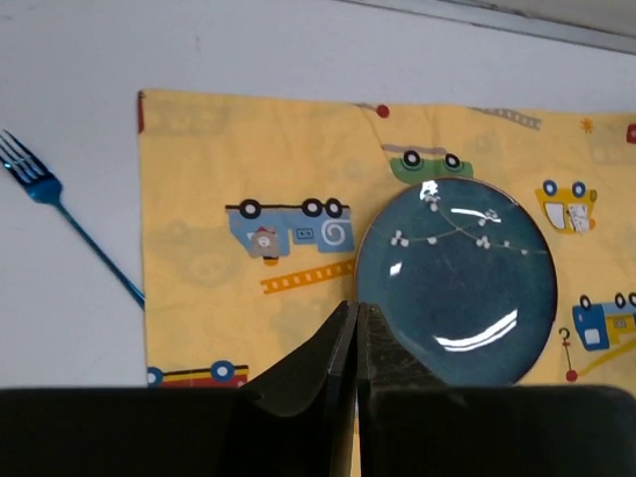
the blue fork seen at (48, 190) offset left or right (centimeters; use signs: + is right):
-25
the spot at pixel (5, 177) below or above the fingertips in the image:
above
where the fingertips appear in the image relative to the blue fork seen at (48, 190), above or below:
below
